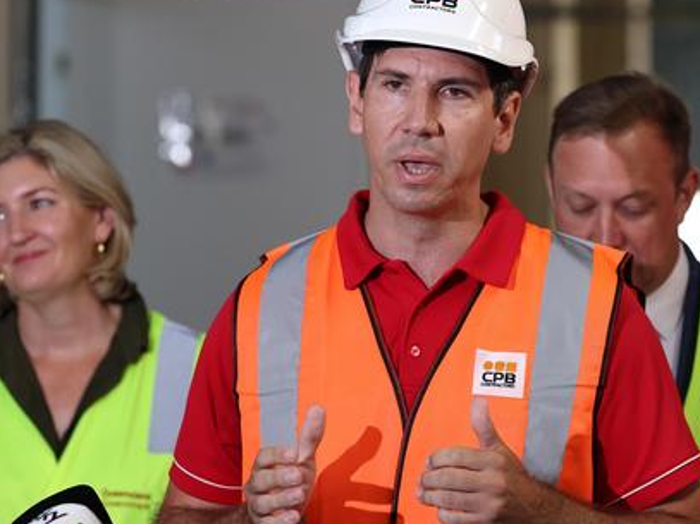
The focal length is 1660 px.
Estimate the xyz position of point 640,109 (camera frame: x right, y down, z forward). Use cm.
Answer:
(57, -30, 323)

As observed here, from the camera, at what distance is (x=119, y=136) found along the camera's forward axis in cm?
674

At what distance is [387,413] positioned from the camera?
8.26 feet

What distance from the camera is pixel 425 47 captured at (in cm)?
254

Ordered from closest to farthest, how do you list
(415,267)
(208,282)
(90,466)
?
(415,267)
(90,466)
(208,282)

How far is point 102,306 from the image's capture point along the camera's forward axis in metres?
3.81

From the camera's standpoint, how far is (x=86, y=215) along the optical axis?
149 inches

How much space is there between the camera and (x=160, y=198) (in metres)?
6.65

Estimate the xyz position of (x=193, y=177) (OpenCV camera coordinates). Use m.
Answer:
(-0.63, -0.34, 6.65)

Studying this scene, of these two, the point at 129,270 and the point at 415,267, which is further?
the point at 129,270

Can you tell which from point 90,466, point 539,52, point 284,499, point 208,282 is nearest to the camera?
point 284,499

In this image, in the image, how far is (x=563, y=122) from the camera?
328cm

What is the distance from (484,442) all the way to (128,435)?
145 cm

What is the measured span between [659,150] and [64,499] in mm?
1548

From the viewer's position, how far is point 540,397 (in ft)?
8.23

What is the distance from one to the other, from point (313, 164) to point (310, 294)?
13.1 feet

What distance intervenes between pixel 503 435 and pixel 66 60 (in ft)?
14.8

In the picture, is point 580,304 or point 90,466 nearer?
point 580,304

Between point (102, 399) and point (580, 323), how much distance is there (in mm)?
1407

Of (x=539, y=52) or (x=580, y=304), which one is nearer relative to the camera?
(x=580, y=304)

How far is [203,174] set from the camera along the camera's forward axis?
262 inches

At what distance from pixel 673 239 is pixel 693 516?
86 cm

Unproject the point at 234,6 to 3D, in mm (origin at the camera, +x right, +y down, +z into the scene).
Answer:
(-468, -1042, 6747)
